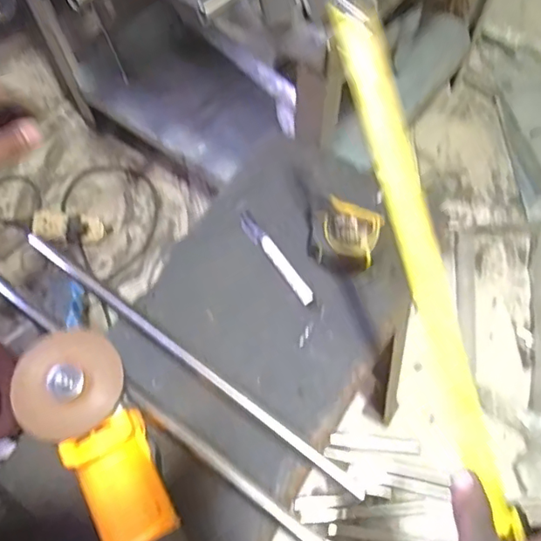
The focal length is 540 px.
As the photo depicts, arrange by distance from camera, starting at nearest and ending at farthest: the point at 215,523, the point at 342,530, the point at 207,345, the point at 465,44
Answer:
the point at 215,523, the point at 207,345, the point at 342,530, the point at 465,44

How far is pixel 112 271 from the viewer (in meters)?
1.053

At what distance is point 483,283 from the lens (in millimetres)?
998

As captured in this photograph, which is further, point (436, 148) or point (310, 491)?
point (436, 148)

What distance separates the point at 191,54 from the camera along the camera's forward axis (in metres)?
1.056

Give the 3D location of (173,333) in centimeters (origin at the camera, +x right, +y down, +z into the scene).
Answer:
(-10.3, 6.7, 57.6)

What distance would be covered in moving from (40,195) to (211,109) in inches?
16.06

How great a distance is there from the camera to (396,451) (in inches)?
35.18

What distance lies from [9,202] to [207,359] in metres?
0.777

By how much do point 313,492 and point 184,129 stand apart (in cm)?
67.3

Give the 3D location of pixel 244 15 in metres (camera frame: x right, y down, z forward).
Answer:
(-0.028, -0.274, 0.575)

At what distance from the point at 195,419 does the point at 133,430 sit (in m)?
0.082

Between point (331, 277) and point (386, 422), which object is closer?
point (331, 277)

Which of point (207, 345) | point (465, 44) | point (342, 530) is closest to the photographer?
point (207, 345)

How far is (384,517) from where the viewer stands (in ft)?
2.755

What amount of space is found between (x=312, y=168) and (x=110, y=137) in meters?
0.696

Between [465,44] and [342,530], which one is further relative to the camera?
[465,44]

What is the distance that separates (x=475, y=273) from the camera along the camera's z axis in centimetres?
100.6

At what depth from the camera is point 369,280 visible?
0.572m

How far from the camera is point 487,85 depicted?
1218mm

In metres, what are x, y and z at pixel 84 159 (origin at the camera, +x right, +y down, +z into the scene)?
(-0.394, -0.235, 1.143)

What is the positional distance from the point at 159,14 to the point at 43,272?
1.867ft

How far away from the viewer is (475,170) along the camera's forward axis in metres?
1.101
